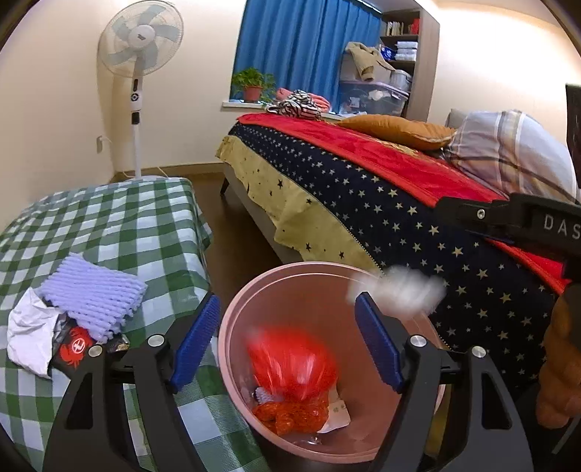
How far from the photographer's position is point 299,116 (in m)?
0.844

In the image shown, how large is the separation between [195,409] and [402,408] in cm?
14.2

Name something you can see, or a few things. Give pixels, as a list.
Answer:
- blurred red-orange bag (291, 365)
- lilac foam netting sleeve (91, 294)
- red-and-black packet (73, 346)

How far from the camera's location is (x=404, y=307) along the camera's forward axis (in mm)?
270

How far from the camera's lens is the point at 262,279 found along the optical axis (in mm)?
263

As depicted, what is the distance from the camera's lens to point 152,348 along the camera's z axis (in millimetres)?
60

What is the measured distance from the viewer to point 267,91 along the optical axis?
5.407 feet

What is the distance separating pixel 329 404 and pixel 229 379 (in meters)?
0.273

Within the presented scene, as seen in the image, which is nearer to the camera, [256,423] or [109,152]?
[256,423]

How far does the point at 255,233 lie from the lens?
101.0 centimetres

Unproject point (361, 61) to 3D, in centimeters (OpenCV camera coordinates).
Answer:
(69.3, -169.7, 167.4)

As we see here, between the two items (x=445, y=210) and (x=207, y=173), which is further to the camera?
(x=207, y=173)

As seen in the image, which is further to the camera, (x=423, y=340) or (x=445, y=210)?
(x=445, y=210)

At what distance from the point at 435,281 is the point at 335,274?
0.453 feet

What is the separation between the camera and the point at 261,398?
1.034ft

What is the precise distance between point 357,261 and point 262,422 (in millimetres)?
296

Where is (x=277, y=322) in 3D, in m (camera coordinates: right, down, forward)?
(-0.017, 0.120, 0.304)

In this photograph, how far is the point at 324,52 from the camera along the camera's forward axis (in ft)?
5.963
